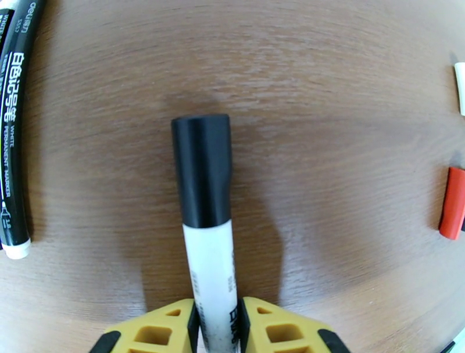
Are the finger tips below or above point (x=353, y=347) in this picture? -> above
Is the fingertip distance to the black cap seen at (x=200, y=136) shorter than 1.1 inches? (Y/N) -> N
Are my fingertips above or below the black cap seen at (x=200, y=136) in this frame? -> below
